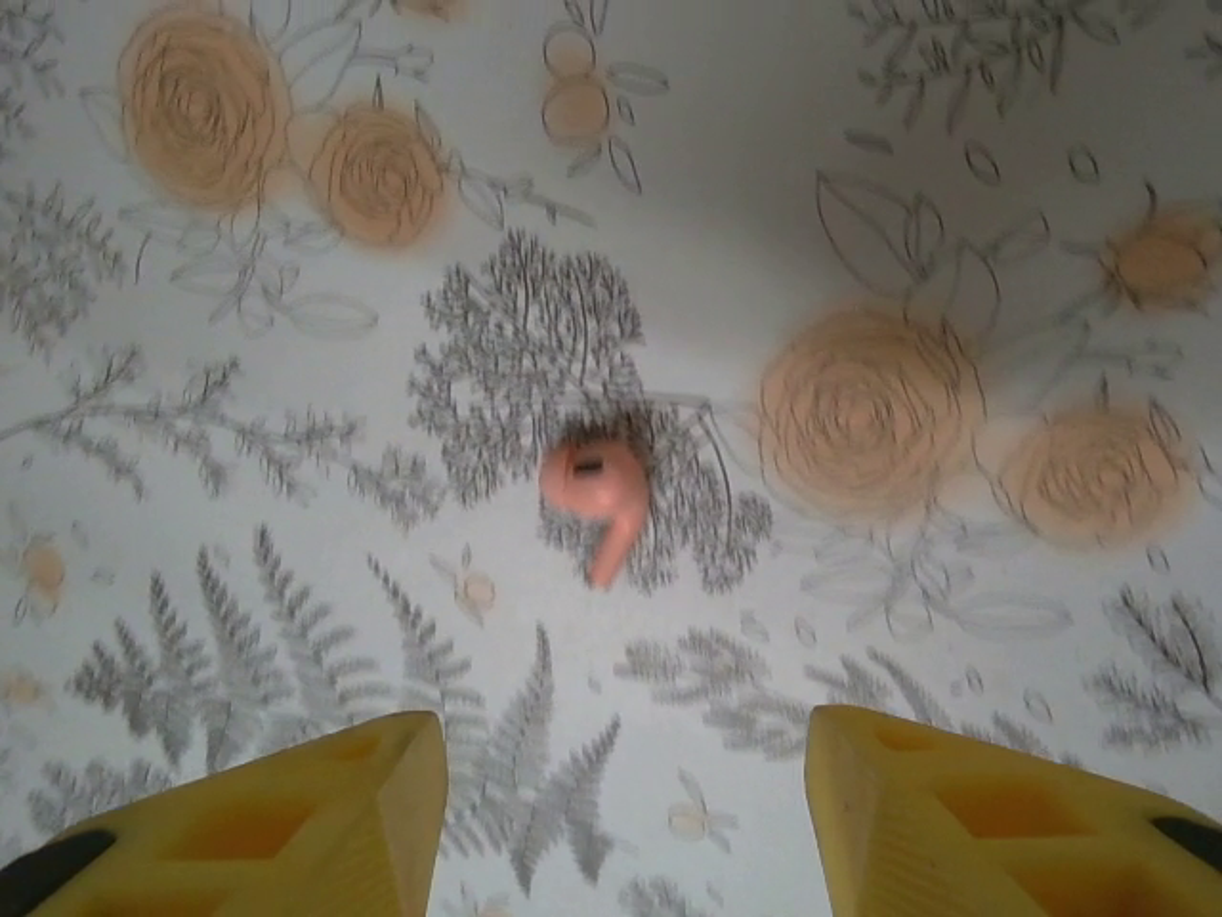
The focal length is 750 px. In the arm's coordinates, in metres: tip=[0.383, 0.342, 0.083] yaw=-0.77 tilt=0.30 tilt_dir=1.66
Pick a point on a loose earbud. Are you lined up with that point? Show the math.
Loose earbud: pixel (596, 488)
Spot straight below the gripper: (693, 554)
Error right in the picture ≈ -0.017 m
Error up in the picture ≈ 0.017 m
Picture right, in the arm's axes = (cos(yaw), sin(yaw)) = (cos(-0.77), sin(-0.77)) = (0.718, -0.696)
Picture up, in the arm's axes = (-sin(yaw), cos(yaw)) = (0.696, 0.718)
Move = error right × picture right + error up × picture up = -0.017 × (0.718, -0.696) + 0.017 × (0.696, 0.718) = (0.000, 0.024) m
Goal = tip + move = (0.383, 0.342) + (0.000, 0.024) = (0.383, 0.366) m
Length of the move = √(0.000² + 0.024²) = 0.024 m
Lined up (within 0.02 m)? 0.024 ≥ 0.02, so no
